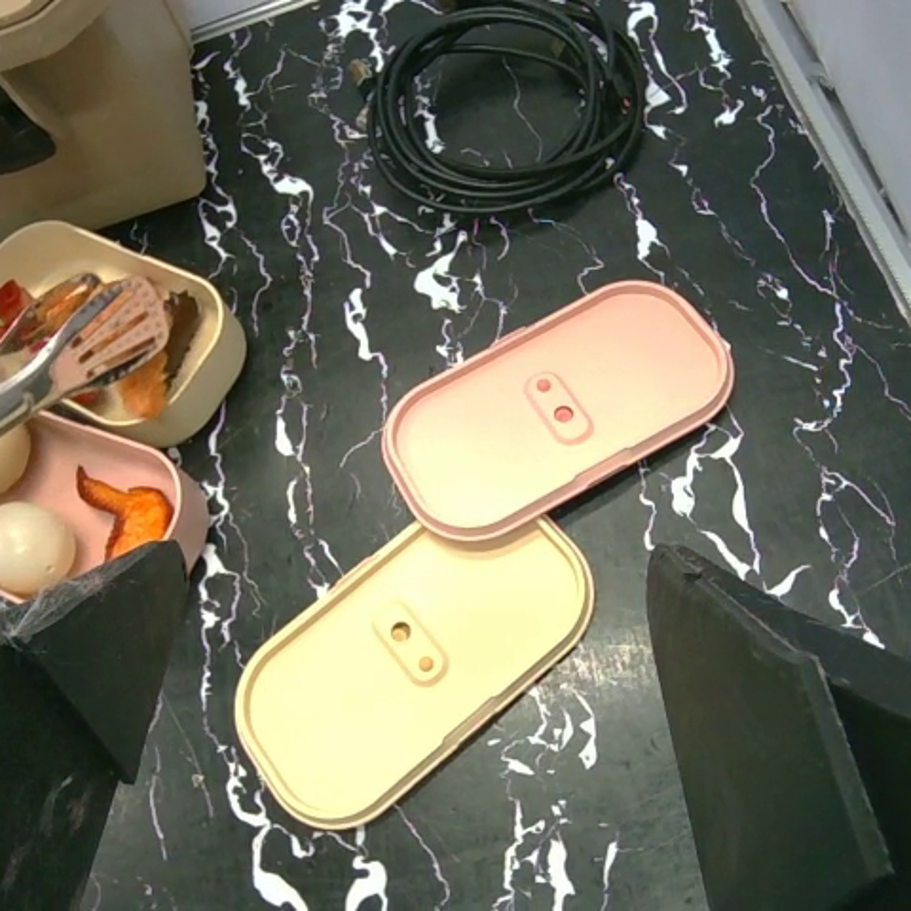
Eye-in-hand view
### Turning the image 90 degrees clockwise, in which half would the pink lid land, top or bottom?
Bottom

### If a pointer landed on the white egg at (x=21, y=536) when it was meant for the pink lid, which direction would correct it, left or right?
Right

### Treating the image as a 2D array with row 0 at the bottom, is the pink lid in a higher-numbered row than the white egg at (x=21, y=536)?
Yes

### In standard image coordinates, where y grows downward, which of the pink lid or the white egg at (x=21, y=536) has the larger y value?
The white egg

